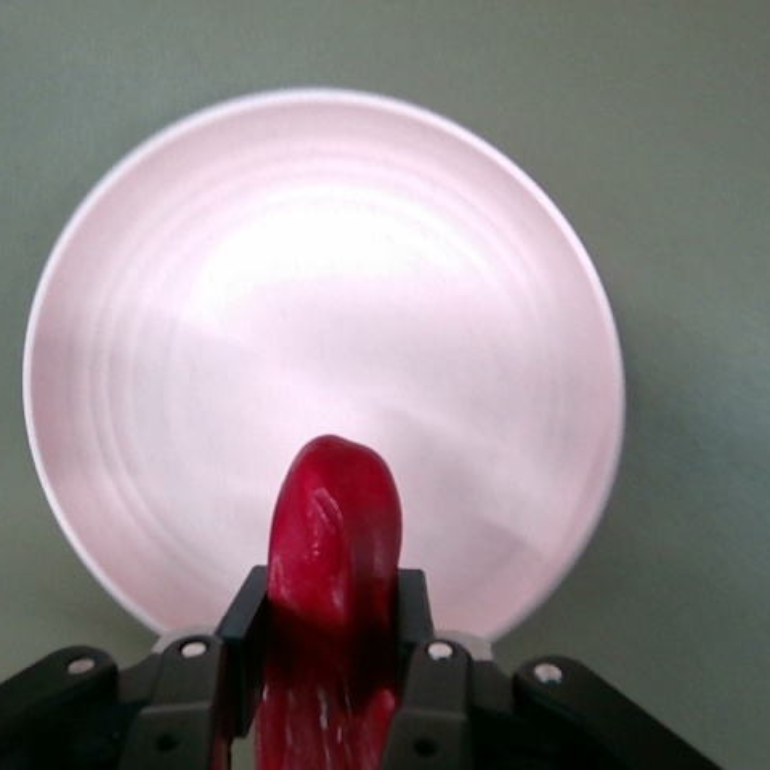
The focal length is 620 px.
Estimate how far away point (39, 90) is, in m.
0.223
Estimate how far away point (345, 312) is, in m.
0.221
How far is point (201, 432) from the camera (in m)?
0.230
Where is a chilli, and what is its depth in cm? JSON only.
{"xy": [329, 555], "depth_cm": 13.7}
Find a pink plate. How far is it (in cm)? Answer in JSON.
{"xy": [175, 320], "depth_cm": 22.4}
